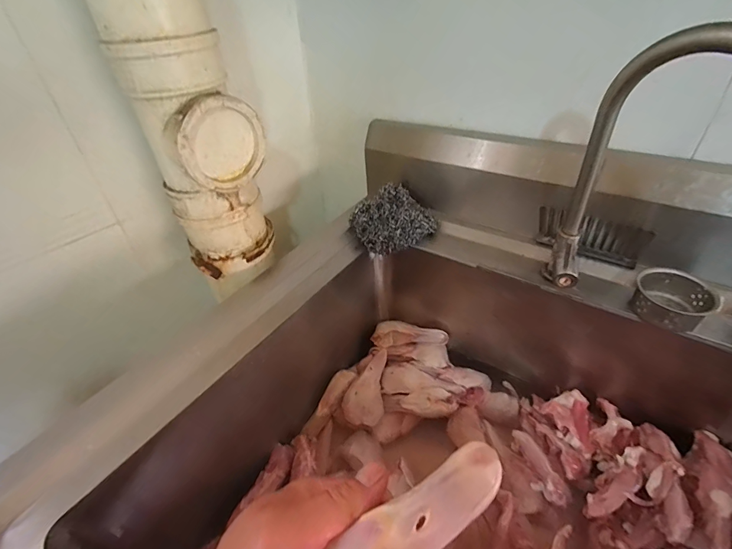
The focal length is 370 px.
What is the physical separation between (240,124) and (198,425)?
34.0cm

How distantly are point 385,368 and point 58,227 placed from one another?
19.76 inches

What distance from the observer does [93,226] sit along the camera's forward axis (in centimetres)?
50.6

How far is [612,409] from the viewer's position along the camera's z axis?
50.7cm

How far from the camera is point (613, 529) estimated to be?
0.439 metres

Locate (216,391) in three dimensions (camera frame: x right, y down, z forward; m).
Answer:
(-0.162, 0.127, 0.401)

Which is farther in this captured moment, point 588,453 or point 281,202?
point 281,202

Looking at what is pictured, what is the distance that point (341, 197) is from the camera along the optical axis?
2.753 ft

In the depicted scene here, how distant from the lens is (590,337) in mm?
570

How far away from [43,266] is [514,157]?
68.7cm

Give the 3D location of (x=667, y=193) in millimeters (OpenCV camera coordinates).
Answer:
(351, -94, 430)

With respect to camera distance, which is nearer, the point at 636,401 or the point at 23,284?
the point at 23,284

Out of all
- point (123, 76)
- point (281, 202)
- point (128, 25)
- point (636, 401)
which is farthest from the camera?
point (281, 202)

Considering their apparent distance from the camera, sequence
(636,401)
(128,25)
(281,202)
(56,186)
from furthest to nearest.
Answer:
(281,202), (636,401), (56,186), (128,25)

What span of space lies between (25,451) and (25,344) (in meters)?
0.245

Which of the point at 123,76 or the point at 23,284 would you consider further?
the point at 23,284

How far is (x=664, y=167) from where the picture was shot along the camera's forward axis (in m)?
0.445

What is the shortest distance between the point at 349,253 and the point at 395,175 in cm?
16.8

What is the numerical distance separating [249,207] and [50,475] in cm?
34.0

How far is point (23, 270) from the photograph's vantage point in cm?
46.2

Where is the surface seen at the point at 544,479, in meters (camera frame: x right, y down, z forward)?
(0.235, 0.269, 0.487)

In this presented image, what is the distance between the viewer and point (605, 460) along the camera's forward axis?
1.614ft

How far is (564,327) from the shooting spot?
596mm
